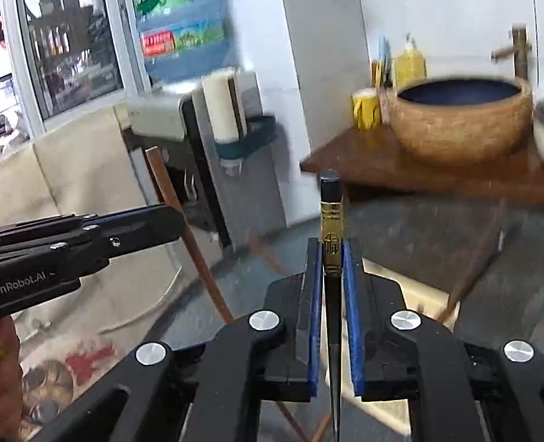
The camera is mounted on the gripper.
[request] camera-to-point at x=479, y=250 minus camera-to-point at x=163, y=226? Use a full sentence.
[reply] The point at x=479, y=250 is more remote from the camera than the point at x=163, y=226 by 14.0 inches.
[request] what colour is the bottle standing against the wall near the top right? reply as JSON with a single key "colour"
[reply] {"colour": "yellow"}
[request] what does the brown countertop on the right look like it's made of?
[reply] dark reddish-brown wood
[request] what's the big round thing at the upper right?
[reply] It's a large round bowl or basin with a dark inside.
